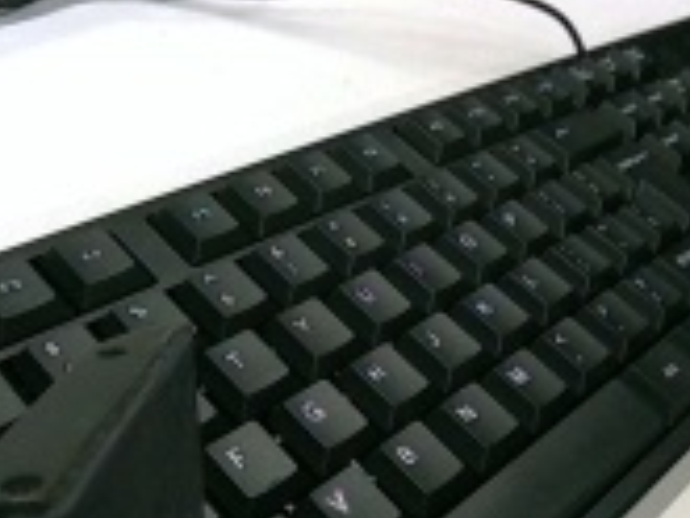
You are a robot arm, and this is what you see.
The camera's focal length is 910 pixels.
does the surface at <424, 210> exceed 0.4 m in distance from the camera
No.
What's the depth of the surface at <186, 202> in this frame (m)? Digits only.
0.221
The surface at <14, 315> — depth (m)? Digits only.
0.184
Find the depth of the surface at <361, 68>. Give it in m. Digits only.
0.335
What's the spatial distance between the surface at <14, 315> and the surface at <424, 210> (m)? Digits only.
0.105
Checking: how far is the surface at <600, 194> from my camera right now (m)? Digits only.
0.267
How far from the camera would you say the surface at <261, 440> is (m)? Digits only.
0.175
